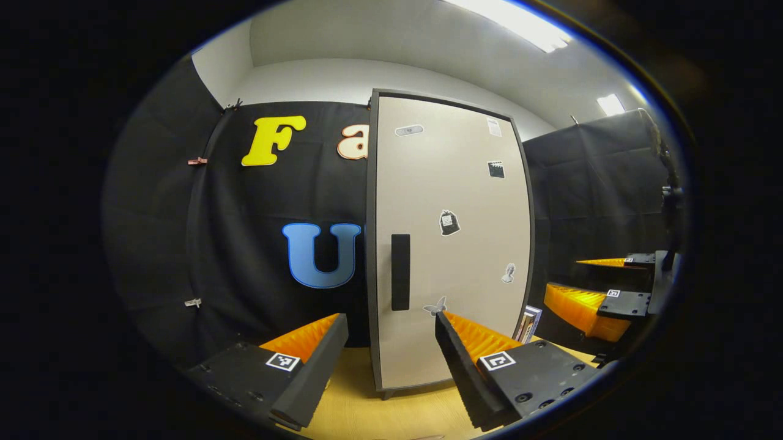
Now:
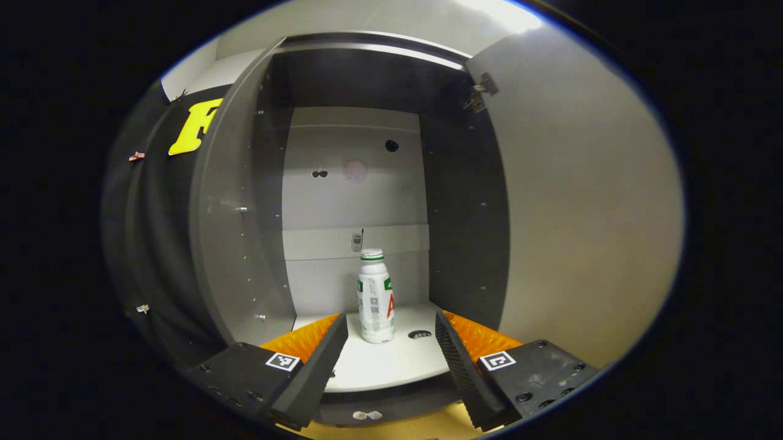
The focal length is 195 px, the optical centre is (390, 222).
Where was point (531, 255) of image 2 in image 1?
[529, 259]
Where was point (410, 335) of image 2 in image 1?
hidden
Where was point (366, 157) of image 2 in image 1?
hidden
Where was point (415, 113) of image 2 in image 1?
hidden
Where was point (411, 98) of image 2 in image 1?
hidden
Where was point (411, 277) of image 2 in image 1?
hidden
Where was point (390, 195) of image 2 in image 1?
hidden
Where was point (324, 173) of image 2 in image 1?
hidden
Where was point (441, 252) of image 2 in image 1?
hidden
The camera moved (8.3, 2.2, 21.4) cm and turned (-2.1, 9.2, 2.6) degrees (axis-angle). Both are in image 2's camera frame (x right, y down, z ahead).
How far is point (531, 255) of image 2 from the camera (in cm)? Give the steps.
Match in image 1: (529, 259)
Lens distortion: too large to triangulate
Depth by eye ≈ 20.0 cm
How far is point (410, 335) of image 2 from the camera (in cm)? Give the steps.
Match in image 1: hidden, so can't triangulate
Depth by eye ≈ 32.9 cm
